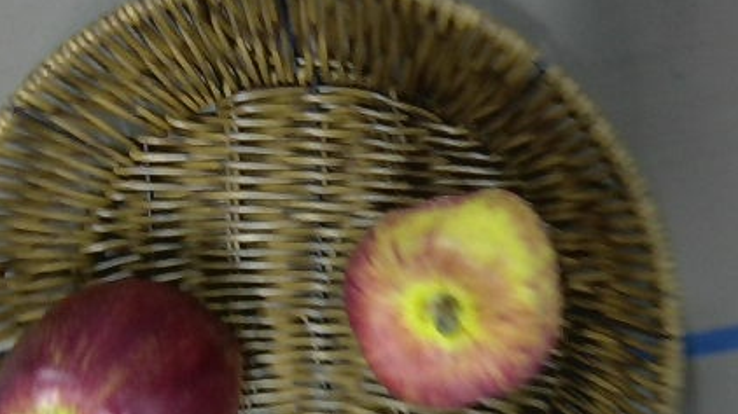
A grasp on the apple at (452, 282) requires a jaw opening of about 2.5 in.
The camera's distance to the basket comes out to 11.5 in.
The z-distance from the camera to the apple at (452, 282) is 9.2 in.
